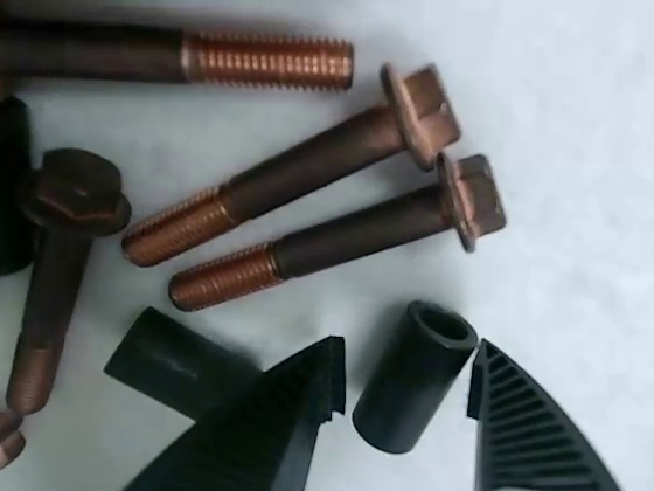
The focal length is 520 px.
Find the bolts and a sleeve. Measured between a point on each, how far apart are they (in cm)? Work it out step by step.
Bolts: pixel (289, 174), depth ≈ 9.6 cm
Sleeve: pixel (411, 374), depth ≈ 11.4 cm
Gap across the image ≈ 4.6 cm
Depth gap = 11.4 - 9.6 = 1.8 cm
Straight-line distance = √(gap across the image² + depth gap²) = √(4.6² + 1.8²) = 4.9 cm
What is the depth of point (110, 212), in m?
0.102
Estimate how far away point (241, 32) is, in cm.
9.5
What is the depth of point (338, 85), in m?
0.094
